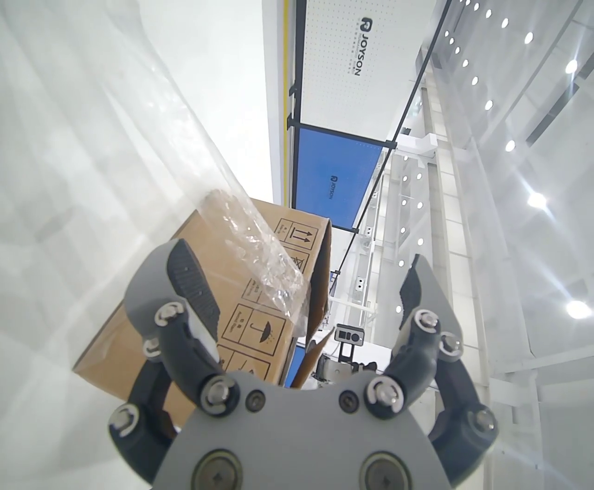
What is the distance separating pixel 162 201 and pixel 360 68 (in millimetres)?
2267

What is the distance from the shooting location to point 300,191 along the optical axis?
3066mm

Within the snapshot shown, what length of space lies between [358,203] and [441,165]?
4805 millimetres

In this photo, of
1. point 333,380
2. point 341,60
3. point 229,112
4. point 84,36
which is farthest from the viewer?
point 341,60

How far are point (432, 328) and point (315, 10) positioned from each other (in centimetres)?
239.5

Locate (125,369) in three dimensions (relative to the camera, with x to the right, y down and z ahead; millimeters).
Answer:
(-146, 103, 173)

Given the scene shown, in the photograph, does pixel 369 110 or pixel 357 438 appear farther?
pixel 369 110

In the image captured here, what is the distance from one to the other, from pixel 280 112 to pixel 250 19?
82.16 inches

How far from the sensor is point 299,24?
169.2cm

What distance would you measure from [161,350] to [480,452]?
0.097 metres

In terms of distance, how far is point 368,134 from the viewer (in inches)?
88.74

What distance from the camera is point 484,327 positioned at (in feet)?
15.940

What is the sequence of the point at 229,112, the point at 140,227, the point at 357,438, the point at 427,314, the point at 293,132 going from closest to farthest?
the point at 357,438
the point at 427,314
the point at 140,227
the point at 229,112
the point at 293,132

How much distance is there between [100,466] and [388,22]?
2490 millimetres

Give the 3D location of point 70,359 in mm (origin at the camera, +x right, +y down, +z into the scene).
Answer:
(-190, 93, 166)

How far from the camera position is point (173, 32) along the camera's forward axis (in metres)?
0.176

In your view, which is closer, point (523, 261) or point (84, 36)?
point (84, 36)

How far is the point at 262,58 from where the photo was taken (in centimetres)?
31.9

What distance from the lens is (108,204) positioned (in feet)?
0.559

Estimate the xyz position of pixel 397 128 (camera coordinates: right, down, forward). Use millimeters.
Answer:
(935, -1151, 2151)

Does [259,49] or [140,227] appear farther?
[259,49]

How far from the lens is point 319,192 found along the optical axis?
299.0 centimetres

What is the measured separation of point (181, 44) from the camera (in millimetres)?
187
